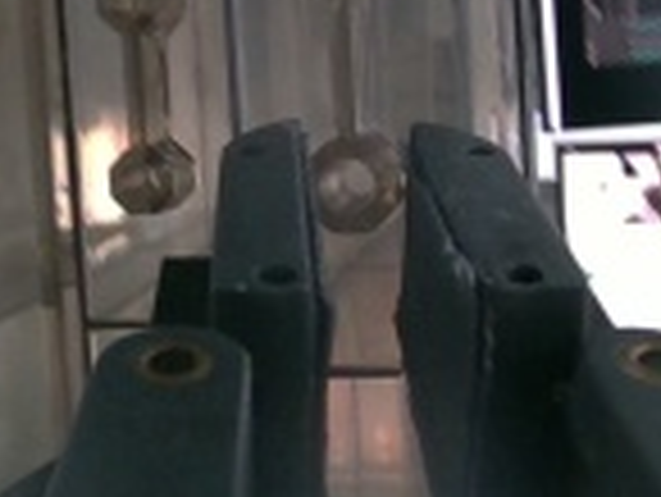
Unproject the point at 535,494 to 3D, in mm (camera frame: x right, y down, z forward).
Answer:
(16, 19, 82)

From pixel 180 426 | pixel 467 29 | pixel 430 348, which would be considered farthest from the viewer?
pixel 467 29

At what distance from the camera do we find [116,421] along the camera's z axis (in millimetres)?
65

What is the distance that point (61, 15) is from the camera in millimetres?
138

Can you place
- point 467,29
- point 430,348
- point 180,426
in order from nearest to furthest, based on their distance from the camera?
point 180,426 → point 430,348 → point 467,29

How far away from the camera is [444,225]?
8.7 centimetres

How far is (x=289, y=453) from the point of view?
8.0 cm

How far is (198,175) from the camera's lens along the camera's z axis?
13.2cm

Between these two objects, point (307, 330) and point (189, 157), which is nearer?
point (307, 330)

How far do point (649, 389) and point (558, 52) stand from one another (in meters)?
2.504

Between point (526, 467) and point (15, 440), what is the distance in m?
0.102

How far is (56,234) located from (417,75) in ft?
0.201

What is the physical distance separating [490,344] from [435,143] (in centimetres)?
3.0

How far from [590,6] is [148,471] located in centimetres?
251.7

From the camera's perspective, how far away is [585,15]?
2.428m

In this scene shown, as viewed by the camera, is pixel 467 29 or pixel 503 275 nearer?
pixel 503 275

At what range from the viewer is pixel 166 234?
0.454ft

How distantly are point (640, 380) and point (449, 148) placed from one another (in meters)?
0.036

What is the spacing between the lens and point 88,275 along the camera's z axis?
5.77 inches

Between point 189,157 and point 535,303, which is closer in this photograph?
point 535,303

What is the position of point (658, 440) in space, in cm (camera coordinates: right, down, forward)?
(2.1, 1.2, 6.5)

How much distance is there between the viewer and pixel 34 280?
0.150 m

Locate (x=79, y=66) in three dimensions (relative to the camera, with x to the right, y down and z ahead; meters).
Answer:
(-0.036, -0.026, 0.138)
